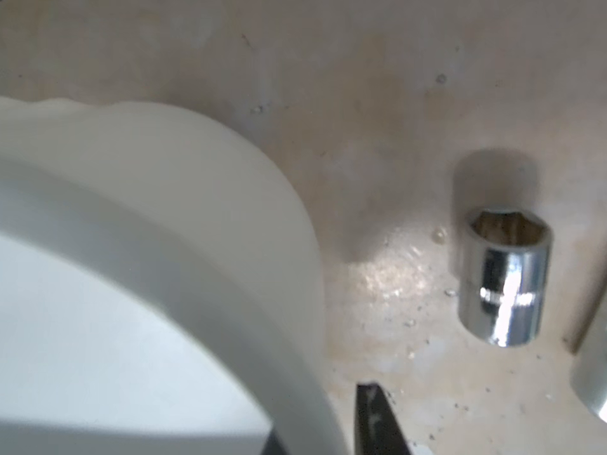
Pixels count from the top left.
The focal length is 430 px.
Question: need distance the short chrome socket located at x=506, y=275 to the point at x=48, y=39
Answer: 11.8 centimetres

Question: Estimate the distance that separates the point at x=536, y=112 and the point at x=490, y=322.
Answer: 4.7 centimetres

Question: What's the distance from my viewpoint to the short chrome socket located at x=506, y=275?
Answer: 9.5 centimetres

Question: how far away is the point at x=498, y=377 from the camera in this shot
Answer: 13.2 centimetres

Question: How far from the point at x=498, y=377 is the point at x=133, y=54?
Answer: 13.1 centimetres

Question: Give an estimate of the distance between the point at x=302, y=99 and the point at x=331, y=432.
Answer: 6.6 centimetres

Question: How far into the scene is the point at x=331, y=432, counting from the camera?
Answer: 6.5 centimetres

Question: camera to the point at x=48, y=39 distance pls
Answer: 9.9 centimetres

